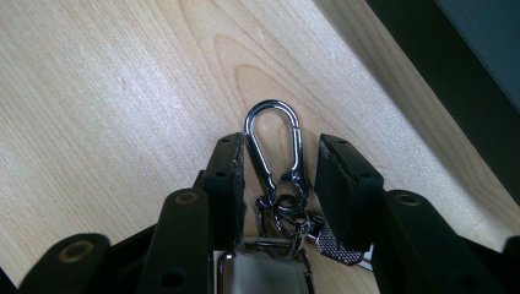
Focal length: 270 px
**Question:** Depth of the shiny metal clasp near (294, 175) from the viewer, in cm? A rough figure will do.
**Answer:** 9cm.

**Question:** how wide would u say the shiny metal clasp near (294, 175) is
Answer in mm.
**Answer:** 19mm.

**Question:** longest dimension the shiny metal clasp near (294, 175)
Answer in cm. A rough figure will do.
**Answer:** 5cm.

